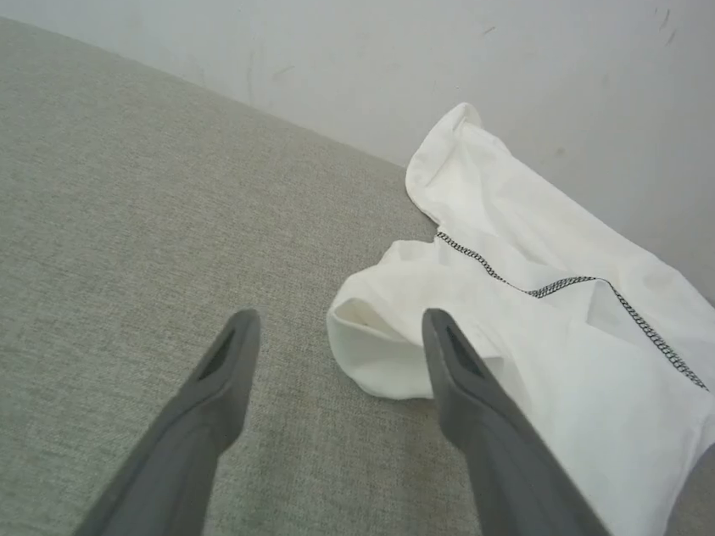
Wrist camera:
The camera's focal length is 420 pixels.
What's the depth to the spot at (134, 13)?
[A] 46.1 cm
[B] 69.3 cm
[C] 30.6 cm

A

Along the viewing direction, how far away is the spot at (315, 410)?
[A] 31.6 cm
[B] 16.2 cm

B

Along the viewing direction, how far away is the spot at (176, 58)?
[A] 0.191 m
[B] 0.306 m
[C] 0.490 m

C

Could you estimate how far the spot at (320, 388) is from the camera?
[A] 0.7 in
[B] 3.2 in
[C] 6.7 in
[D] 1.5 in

C

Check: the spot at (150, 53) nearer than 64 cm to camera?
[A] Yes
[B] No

A

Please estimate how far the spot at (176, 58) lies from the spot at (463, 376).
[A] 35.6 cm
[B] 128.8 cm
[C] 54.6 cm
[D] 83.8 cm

C

